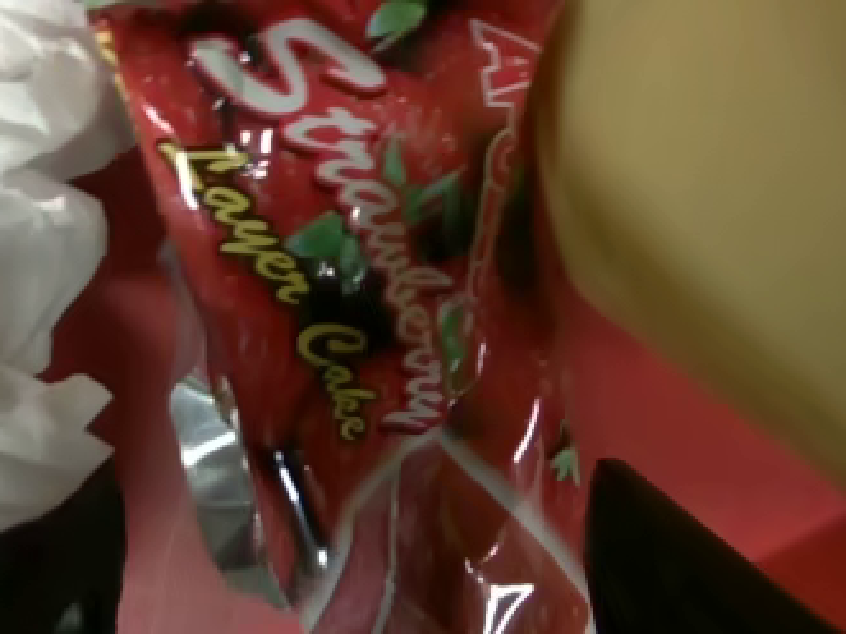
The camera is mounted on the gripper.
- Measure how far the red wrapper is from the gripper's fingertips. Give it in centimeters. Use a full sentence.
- The distance from the fingertips to the red wrapper is 4.8 cm.
